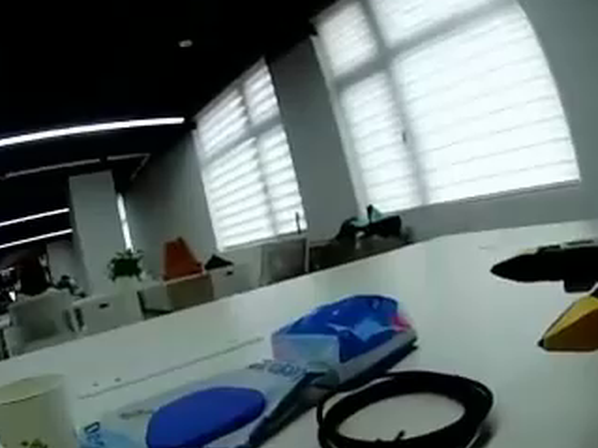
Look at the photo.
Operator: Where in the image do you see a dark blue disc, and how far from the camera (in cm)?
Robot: (194, 422), 29 cm
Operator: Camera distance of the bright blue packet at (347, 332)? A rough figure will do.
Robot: 37 cm.
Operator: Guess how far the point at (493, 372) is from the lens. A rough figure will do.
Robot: 31 cm.
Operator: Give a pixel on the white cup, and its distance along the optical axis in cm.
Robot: (34, 430), 20 cm
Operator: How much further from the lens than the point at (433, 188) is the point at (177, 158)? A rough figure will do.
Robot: 308 cm.
